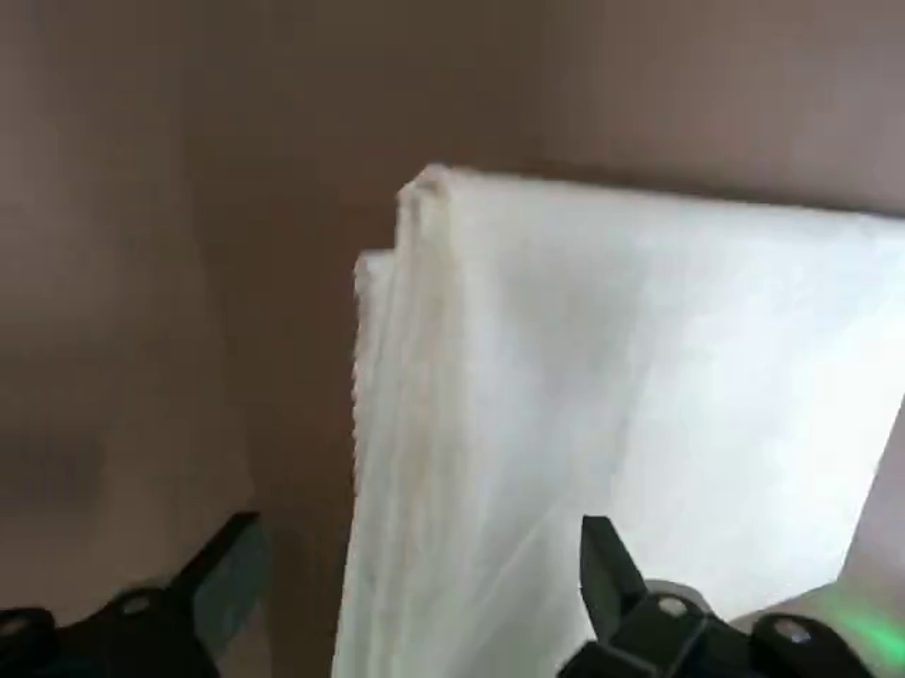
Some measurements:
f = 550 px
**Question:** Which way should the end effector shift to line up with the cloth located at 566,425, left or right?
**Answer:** right

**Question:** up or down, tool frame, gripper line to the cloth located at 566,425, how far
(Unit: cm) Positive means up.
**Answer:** 1.2

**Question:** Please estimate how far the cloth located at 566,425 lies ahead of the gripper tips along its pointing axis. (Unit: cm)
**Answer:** 6.1

